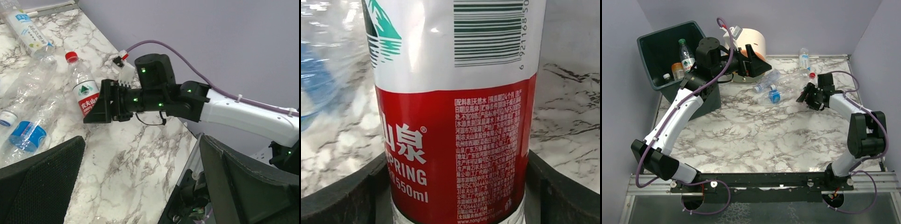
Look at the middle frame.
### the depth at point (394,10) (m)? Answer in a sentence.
From the lens, point (394,10) is about 0.075 metres away.

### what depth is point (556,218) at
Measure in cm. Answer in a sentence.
Relative to the camera, point (556,218) sits at a depth of 8.2 centimetres.

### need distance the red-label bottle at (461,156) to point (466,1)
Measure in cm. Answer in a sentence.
From the red-label bottle at (461,156) to point (466,1) it is 4.5 centimetres.

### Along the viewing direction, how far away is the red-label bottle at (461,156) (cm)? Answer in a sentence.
The red-label bottle at (461,156) appears at a camera distance of 8.9 centimetres.

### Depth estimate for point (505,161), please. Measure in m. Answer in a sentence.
Point (505,161) has a depth from the camera of 0.094 metres.

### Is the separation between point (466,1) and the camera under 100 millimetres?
Yes

